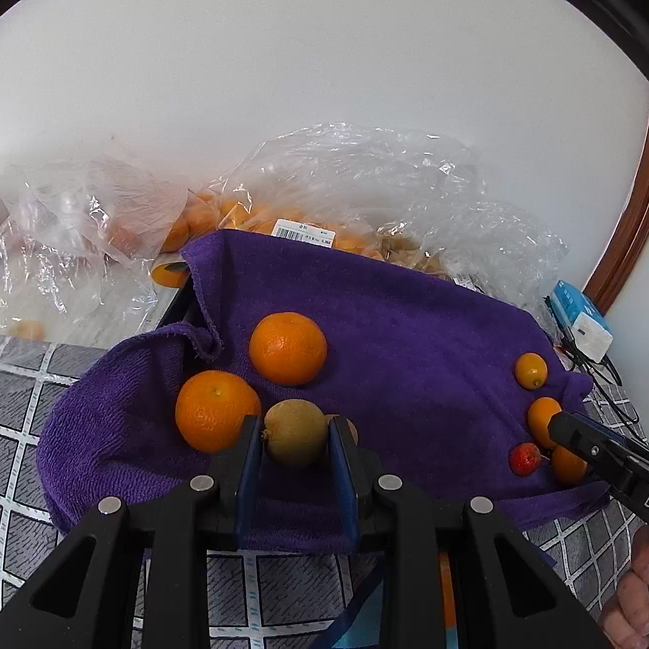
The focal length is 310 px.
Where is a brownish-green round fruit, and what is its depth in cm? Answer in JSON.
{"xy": [294, 438], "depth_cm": 11.0}
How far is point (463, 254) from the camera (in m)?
0.293
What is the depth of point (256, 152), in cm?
25.8
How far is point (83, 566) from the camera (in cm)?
4.4
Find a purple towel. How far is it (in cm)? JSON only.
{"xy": [399, 325], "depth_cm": 24.5}
